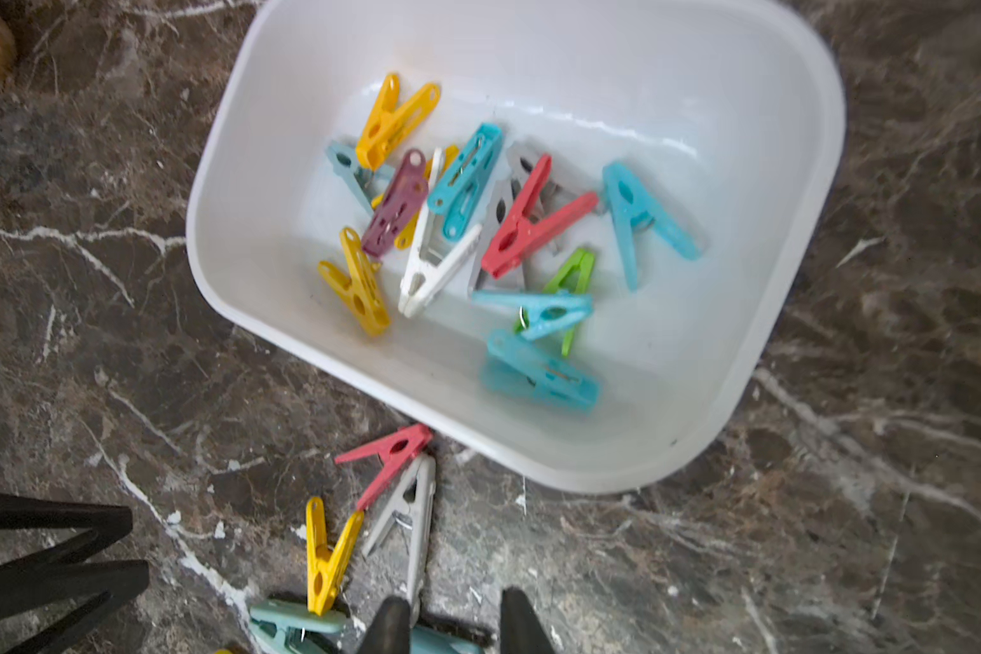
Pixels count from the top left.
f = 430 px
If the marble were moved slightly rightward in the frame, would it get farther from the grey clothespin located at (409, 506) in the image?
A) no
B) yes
B
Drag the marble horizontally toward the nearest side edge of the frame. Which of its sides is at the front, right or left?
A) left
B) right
B
